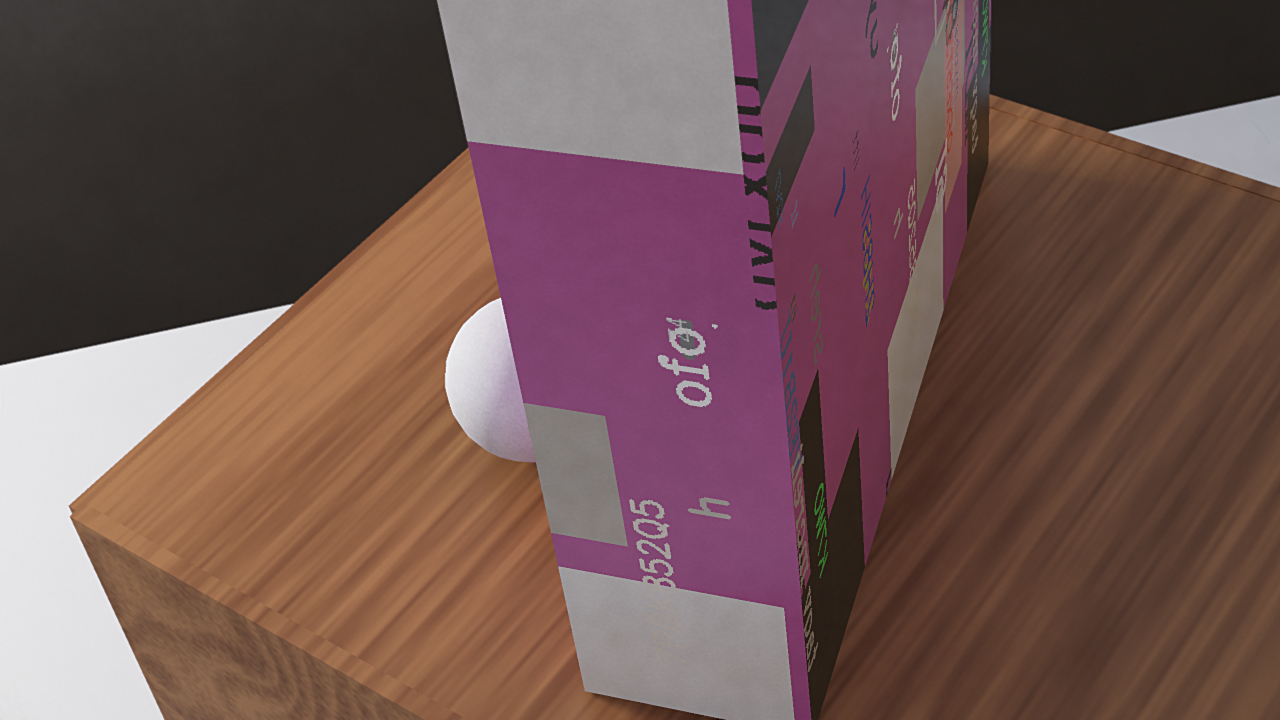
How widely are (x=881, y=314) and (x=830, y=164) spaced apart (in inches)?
3.15

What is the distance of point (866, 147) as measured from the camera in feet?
1.359

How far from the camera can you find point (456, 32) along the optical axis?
1.105 ft

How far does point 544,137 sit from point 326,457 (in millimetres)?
204

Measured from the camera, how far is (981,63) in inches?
21.44

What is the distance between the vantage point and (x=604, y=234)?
36.0 cm

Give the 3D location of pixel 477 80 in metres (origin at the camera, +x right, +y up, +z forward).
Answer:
(-0.027, 0.047, 0.343)

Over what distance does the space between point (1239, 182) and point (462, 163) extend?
22.6cm

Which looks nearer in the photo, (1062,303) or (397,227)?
(1062,303)

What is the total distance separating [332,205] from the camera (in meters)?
1.245

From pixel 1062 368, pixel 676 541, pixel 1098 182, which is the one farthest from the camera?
pixel 1098 182

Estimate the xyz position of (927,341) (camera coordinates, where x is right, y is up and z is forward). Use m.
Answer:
(0.074, 0.005, 0.525)

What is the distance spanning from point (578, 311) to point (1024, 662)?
0.151 metres

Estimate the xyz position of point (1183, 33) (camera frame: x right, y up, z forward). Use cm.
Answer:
(34.4, 20.6, 128.1)

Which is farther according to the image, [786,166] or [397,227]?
[397,227]

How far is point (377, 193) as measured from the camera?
1245 mm

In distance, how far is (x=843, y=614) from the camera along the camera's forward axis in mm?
466

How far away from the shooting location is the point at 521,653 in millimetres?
478

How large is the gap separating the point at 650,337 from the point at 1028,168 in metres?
0.240

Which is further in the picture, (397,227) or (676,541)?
(397,227)

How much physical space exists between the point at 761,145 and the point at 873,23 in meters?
0.081

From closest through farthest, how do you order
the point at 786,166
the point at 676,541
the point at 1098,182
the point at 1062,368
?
the point at 786,166 → the point at 676,541 → the point at 1062,368 → the point at 1098,182

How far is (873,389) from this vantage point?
46.1 cm
